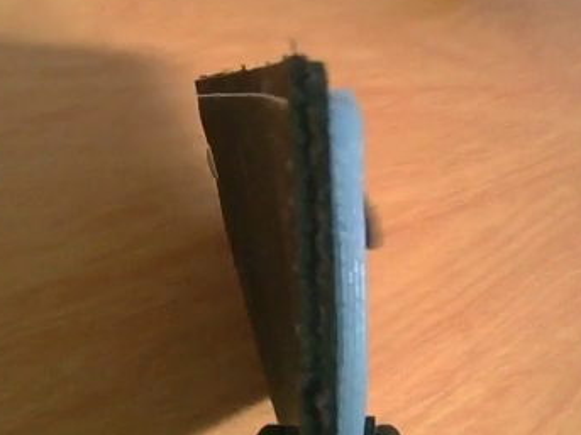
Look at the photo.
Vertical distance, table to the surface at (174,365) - 0 centimetres.
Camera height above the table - 17 centimetres.
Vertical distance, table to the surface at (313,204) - 12 centimetres.
